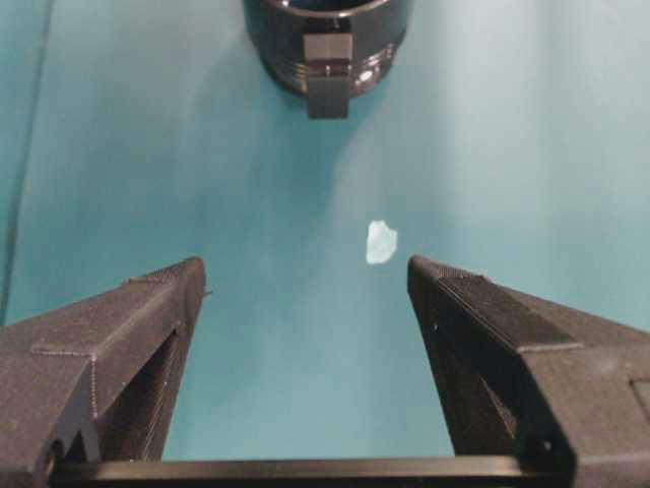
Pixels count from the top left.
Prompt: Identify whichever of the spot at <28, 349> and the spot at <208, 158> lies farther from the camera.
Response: spot at <208, 158>

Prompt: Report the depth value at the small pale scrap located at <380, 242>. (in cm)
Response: 26.8

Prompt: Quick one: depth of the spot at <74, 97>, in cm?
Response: 29.2

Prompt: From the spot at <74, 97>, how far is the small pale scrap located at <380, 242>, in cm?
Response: 15.3

